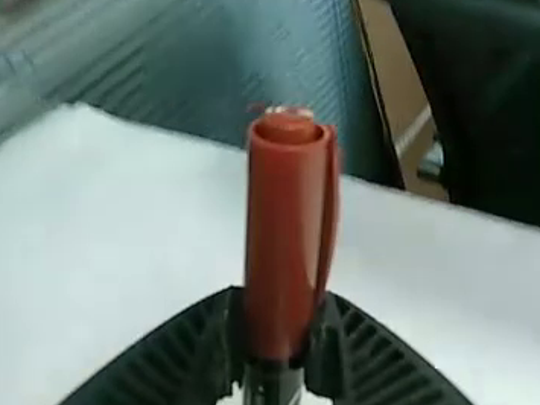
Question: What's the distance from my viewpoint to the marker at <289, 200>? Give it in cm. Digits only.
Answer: 11.3

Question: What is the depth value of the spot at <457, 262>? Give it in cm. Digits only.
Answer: 50.9

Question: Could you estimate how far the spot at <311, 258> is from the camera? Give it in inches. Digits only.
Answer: 4.8

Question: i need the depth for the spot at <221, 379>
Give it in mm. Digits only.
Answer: 119

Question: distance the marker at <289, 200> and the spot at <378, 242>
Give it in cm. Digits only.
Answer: 43.4

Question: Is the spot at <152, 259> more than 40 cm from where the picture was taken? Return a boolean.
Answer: True

